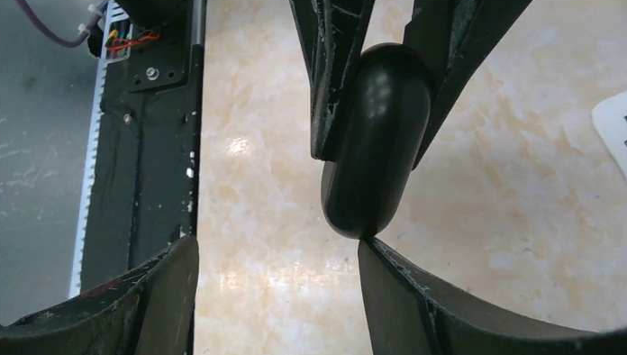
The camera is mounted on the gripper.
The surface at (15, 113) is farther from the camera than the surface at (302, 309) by 137 mm.
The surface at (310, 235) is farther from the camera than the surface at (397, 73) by 212 mm.
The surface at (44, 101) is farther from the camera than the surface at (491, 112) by 117 mm.
